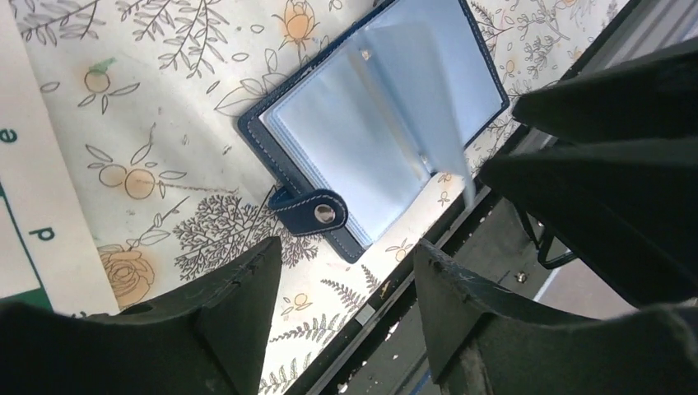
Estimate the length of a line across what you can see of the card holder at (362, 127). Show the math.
True size ≈ 10.2 cm
Edges: (335, 41), (414, 197)
Size in pixels = √((414 − 335)² + (197 − 41)²) = 175 px
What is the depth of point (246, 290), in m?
0.099
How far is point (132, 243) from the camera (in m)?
0.151
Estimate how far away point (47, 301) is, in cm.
13.8
